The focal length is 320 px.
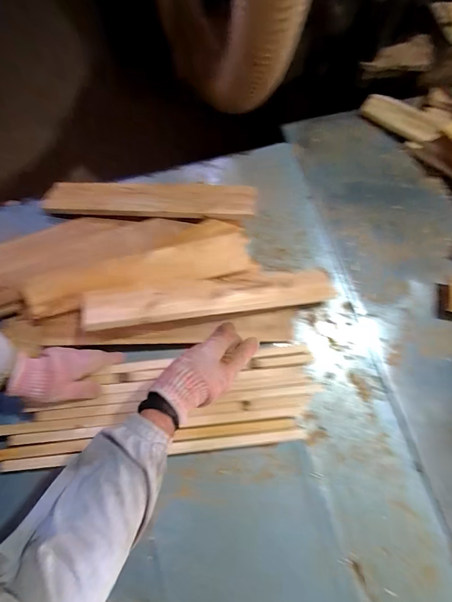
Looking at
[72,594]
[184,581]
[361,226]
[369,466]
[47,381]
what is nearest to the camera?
[72,594]

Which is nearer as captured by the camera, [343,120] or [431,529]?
[431,529]

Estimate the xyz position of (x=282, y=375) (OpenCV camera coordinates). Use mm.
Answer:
(101, 134, 572)

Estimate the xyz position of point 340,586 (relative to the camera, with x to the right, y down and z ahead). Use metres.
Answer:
(0.199, 0.497, 0.556)

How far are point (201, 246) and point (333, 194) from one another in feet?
1.203

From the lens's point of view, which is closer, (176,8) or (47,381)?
(47,381)

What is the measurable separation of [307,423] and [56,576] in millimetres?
464

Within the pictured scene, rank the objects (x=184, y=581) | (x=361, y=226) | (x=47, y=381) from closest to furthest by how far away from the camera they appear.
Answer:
(x=47, y=381)
(x=184, y=581)
(x=361, y=226)

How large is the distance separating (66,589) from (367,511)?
20.88 inches

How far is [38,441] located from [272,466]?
1.363 feet

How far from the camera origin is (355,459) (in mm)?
614

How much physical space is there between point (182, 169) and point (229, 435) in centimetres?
61.8

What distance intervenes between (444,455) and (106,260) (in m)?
0.749

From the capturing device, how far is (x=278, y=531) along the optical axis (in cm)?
57.8

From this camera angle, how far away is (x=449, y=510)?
0.582 metres

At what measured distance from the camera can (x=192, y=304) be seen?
1.879 ft

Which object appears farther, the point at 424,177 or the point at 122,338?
the point at 424,177

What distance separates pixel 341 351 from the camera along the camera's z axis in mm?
671

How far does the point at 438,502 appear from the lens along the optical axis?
0.587m

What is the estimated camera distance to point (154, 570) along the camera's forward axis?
551 millimetres

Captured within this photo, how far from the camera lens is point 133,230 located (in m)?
0.686

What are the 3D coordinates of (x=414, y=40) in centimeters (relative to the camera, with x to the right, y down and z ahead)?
(47.8, -66.2, 82.0)

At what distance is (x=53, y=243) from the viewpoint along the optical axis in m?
0.684
